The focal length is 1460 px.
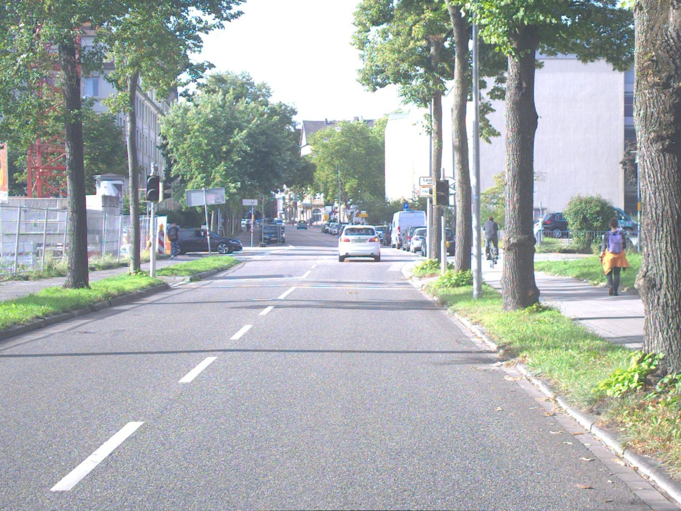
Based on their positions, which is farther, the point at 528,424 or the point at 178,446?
the point at 528,424

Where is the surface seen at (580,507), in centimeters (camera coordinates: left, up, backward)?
(-132, -138, -801)

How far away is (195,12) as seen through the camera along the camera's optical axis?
3265cm

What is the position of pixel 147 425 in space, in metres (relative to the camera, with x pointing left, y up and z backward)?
(1.49, -1.30, -11.23)

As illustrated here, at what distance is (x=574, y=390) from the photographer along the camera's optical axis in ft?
42.9

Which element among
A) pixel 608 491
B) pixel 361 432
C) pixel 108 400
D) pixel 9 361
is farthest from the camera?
pixel 9 361

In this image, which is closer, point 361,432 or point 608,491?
point 608,491

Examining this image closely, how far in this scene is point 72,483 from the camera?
28.5 ft

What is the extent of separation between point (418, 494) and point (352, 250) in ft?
176

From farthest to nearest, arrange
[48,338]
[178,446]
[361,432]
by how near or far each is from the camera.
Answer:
[48,338] > [361,432] > [178,446]

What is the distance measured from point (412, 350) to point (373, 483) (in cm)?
998

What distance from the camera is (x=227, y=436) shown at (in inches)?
421

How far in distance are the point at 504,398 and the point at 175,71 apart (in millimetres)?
24983

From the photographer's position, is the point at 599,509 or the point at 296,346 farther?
the point at 296,346

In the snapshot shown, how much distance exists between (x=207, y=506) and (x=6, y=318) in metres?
14.8

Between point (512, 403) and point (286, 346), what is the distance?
6427mm

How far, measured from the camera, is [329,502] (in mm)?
8106

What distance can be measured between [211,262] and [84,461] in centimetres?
4442

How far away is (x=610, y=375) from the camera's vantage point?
13.7m

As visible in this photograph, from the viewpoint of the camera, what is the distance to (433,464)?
31.0 feet

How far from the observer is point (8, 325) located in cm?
2154

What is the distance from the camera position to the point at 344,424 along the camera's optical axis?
1138cm

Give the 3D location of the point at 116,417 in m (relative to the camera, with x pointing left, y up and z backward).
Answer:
(1.80, -1.30, -11.75)
